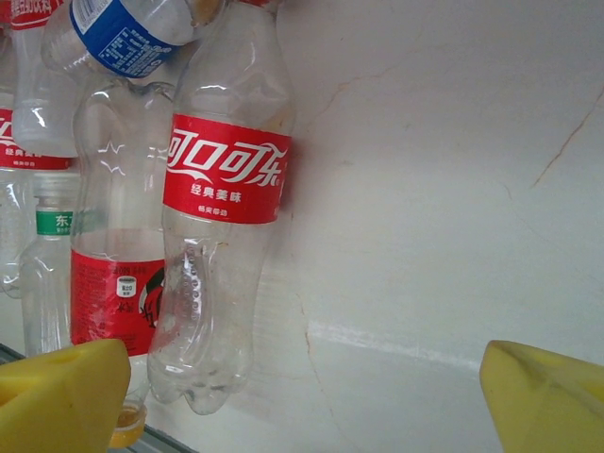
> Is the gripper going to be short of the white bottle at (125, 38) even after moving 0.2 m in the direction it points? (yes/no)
No
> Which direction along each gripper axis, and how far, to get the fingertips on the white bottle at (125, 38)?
Left 10.2 cm; up 7.4 cm; forward 16.4 cm
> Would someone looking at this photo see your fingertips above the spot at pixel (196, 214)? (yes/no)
No
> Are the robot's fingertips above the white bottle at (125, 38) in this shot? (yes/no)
No
